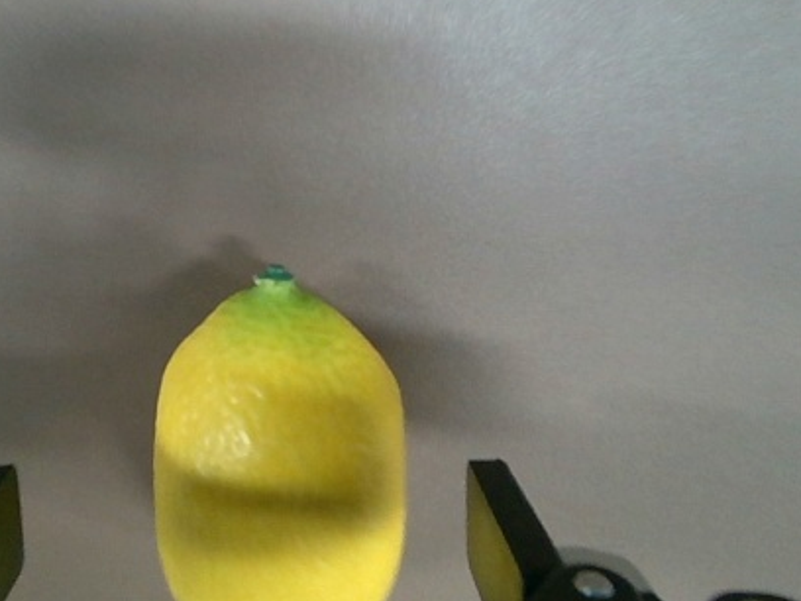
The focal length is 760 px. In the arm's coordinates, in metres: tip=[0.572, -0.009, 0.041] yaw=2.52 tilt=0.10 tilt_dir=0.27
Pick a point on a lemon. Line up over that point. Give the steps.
Lemon: pixel (281, 464)
Where the gripper would land: (245, 472)
Offset right in the picture ~ 0.009 m
Offset up in the picture ~ 0.011 m
Picture right, in the arm's axes = (cos(yaw), sin(yaw)) = (cos(2.52), sin(2.52)) = (-0.813, 0.582)
Picture up, in the arm's axes = (-sin(yaw), cos(yaw)) = (-0.582, -0.813)
Move = offset right * picture right + offset up * picture up = 0.009 * (-0.813, 0.582) + 0.011 * (-0.582, -0.813) = (-0.014, -0.004) m
Goal = tip + move = (0.572, -0.009) + (-0.014, -0.004) = (0.558, -0.013) m
Distance to move = sqrt((-0.014)**2 + (-0.004)**2) = 0.015 m
Lined up to begin with (within 0.02 m)? 0.015 < 0.02, so yes
